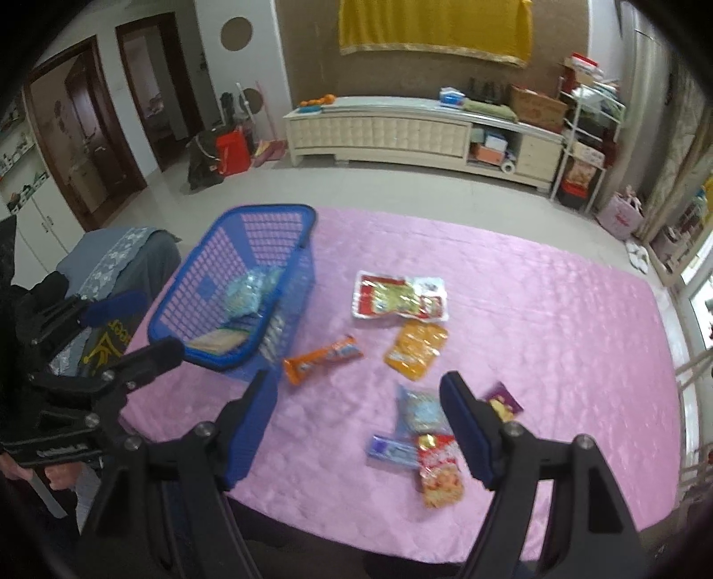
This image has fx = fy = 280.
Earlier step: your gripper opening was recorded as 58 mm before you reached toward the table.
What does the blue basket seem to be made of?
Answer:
Plastic
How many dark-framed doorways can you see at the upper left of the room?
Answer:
There are two dark-framed doorways.
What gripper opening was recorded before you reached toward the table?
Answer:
The recorded gripper opening was 58 mm.
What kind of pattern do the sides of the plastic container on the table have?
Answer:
A grid of small holes
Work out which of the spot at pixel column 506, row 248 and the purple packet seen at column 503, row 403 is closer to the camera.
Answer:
The purple packet seen at column 503, row 403 is in front.
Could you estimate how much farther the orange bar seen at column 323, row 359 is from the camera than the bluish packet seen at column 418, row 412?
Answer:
Roughly 4.5 cm farther from the camera.
